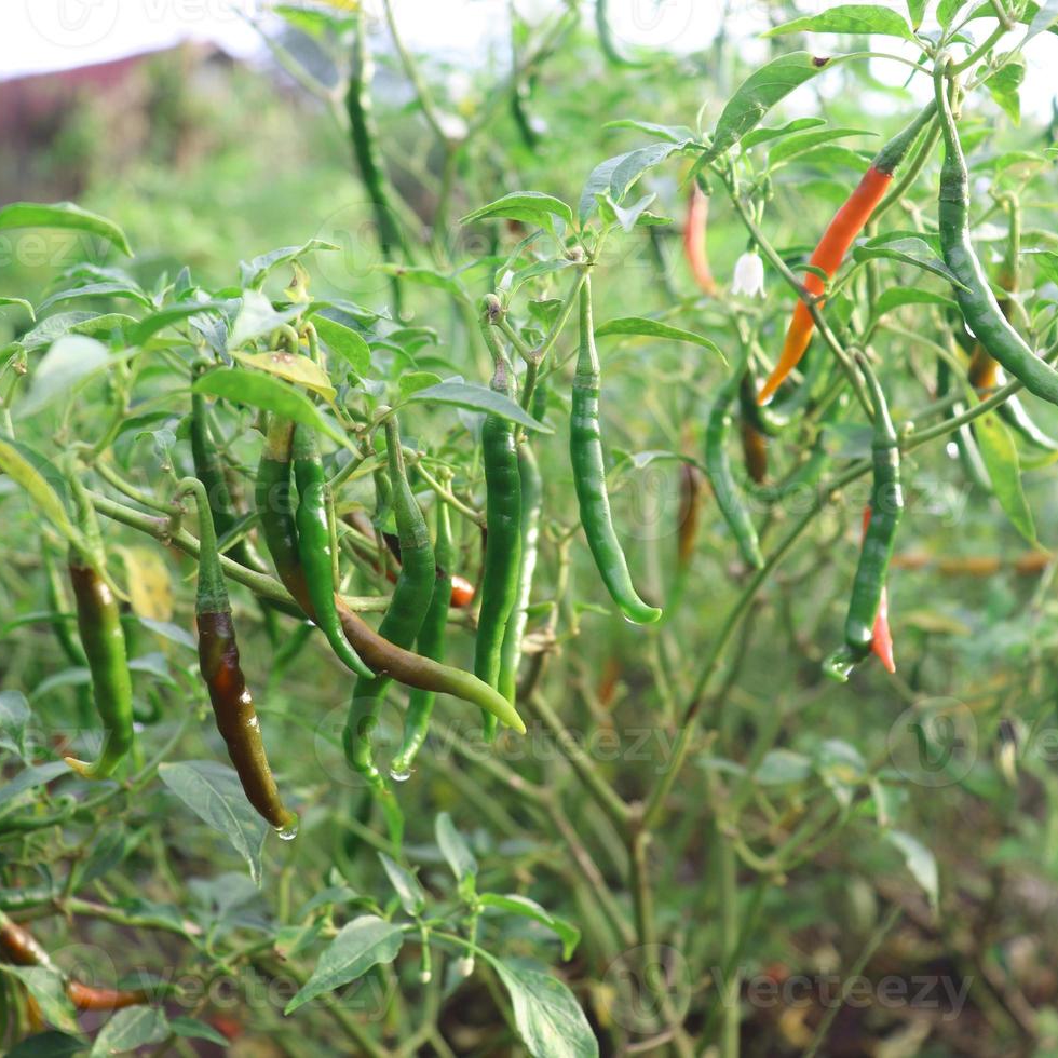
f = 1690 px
Operator: How far off is the hanging chili pepper at (x=501, y=519) from the red chili pepper at (x=882, y=625)? (Unit: cm)
Robot: That's roughly 14.1 cm.
Operator: What distance separates the red chili pepper at (x=882, y=625) from the camera? (Unit: cm)
Robot: Close to 50.9 cm.
Operator: Tell me the distance from the viewpoint to the hanging chili pepper at (x=501, y=519). (Unit: cm)
Robot: I'd estimate 43.9 cm.
